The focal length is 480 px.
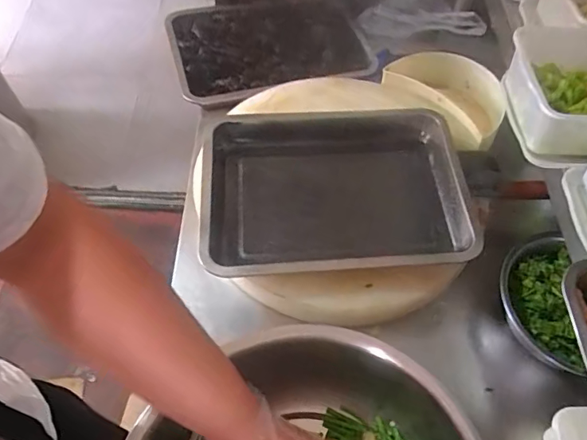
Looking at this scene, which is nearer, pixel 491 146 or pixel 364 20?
pixel 491 146

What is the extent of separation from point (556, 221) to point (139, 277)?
2.367 feet

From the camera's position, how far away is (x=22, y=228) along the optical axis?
14.86 inches

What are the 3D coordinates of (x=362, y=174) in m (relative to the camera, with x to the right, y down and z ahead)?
(0.120, -0.077, 0.821)

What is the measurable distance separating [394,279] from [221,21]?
2.256 feet

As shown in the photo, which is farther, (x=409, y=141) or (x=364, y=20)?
(x=364, y=20)

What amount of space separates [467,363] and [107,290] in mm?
601

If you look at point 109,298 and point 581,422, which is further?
point 581,422

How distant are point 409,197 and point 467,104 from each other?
33.6 centimetres

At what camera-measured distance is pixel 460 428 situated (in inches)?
19.47

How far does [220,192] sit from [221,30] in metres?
0.451

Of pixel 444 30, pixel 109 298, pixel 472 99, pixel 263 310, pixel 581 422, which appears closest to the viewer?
pixel 109 298

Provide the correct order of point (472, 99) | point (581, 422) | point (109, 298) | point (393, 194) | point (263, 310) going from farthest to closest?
point (472, 99), point (393, 194), point (263, 310), point (581, 422), point (109, 298)

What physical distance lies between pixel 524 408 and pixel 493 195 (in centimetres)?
34.5

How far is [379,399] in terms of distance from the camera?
1.957 feet

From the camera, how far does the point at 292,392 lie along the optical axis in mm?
633

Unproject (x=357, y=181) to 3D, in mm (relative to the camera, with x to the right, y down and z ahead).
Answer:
(110, -65, 816)

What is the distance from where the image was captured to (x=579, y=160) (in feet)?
1.922

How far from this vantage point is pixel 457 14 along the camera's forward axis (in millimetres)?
1014

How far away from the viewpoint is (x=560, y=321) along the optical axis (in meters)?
0.647

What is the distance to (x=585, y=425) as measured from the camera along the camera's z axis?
54.4 centimetres

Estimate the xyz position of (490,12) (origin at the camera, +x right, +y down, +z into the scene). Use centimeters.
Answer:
(38.1, -40.0, 92.4)

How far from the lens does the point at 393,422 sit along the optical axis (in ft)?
1.948
